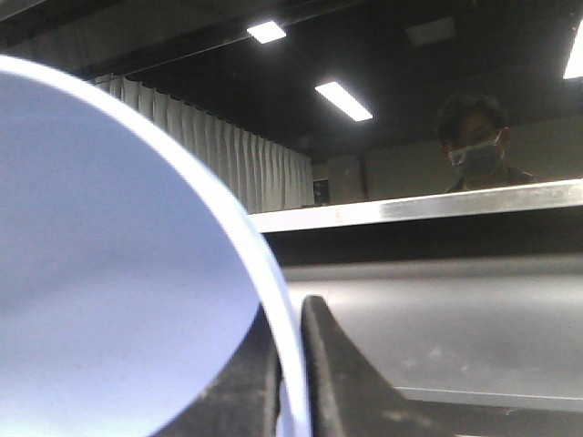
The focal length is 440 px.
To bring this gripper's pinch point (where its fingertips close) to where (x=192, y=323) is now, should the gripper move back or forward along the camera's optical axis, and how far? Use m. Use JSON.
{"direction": "forward", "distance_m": 0.036}

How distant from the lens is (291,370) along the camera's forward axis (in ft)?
0.271

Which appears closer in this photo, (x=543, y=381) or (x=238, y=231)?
(x=238, y=231)

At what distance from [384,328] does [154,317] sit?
197mm

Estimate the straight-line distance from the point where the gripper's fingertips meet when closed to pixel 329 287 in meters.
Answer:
0.234

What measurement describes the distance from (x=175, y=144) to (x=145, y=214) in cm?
6.1

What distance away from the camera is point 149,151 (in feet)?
0.436

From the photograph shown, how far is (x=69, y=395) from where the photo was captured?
157mm

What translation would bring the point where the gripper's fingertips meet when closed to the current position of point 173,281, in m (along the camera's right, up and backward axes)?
(-0.043, 0.007, -0.037)

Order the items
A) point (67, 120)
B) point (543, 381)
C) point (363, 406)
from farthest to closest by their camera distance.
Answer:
point (543, 381) > point (67, 120) > point (363, 406)

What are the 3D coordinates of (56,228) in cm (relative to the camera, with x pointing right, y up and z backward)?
(-8.2, -0.7, -15.4)

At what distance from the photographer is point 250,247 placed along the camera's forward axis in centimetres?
9.0

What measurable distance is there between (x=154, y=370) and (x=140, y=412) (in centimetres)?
1.5

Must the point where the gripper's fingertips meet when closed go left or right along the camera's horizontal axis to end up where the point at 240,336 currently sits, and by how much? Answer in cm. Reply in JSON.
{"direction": "left", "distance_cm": 1.9}

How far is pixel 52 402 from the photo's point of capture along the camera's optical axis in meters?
0.156

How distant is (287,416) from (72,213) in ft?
0.334

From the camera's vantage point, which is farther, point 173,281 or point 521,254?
point 521,254

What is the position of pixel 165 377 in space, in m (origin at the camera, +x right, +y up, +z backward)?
(-0.045, -0.058, -0.155)

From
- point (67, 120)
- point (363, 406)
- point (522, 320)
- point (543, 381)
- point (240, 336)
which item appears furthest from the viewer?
point (522, 320)

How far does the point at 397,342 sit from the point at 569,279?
112 millimetres

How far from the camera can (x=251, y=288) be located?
146mm

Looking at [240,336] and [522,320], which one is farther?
[522,320]

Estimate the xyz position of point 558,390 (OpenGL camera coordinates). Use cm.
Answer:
(14.6, -10.0, -24.9)

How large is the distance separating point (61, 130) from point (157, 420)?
10.1 cm

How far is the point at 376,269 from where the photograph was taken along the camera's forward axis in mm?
336

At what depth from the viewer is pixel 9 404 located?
0.510 ft

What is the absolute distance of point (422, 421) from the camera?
64 mm
